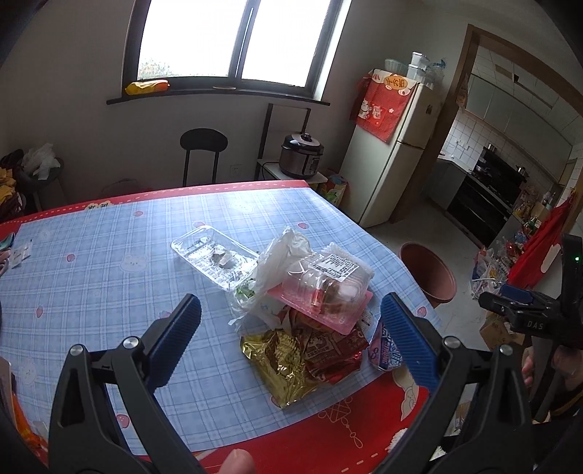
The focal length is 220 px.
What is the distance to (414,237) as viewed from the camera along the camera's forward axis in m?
2.125

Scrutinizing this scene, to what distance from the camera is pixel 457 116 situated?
259.6 centimetres

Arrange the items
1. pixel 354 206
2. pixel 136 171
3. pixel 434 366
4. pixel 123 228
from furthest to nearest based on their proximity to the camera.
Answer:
pixel 354 206 > pixel 136 171 > pixel 123 228 > pixel 434 366

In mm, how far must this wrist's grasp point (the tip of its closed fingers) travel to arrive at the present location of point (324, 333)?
166

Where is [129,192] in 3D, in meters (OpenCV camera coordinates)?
(-0.996, -0.252, 1.103)

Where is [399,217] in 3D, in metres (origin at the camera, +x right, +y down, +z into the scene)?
(1.165, -0.179, 2.222)

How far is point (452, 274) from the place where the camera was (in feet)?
2.136

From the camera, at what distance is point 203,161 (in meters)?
1.372

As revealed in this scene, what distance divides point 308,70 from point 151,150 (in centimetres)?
132.8

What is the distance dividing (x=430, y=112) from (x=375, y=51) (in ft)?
2.427

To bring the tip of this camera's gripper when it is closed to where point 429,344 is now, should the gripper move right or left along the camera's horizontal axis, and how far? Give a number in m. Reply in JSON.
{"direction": "right", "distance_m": 0.054}

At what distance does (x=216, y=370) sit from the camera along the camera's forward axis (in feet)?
0.932

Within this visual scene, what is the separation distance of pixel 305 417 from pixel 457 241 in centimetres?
302.2

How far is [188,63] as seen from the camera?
958mm

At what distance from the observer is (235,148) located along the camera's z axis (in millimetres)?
1448

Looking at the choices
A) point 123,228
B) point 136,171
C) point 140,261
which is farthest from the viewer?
point 136,171

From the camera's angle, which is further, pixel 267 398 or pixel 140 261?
pixel 140 261

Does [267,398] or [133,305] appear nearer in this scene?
[267,398]

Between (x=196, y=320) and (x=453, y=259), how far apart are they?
8.790ft

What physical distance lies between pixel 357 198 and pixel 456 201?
2.029 m

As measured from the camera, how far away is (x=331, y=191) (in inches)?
70.57

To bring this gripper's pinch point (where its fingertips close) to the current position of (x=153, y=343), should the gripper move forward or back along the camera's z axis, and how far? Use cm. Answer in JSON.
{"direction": "back", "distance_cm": 6.3}

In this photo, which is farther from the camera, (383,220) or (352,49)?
(383,220)

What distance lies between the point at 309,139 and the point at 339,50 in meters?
0.837

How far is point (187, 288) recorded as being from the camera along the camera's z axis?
38.0 cm

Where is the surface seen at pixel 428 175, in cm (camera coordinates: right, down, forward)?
(141.8, -60.8, 196.7)

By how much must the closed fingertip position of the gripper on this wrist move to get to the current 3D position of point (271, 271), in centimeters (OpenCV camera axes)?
(-2.8, 1.8, 17.9)
